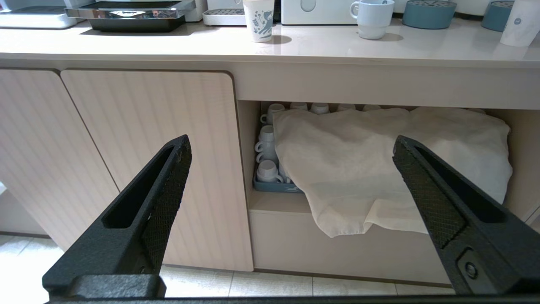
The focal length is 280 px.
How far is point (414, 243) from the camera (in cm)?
89.1
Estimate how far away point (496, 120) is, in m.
0.84
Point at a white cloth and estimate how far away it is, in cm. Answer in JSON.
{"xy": [334, 146], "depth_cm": 84.7}
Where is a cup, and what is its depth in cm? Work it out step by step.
Pixel: (263, 14)
Endpoints: (246, 21), (272, 21)
Size in the image = 272 - 246 = 26 px
Actual size: about 5.8 cm
Distance = focal length * actual size / size in the image = 280 * 5.8 / 26 = 62.5 cm
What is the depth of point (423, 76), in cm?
55.3
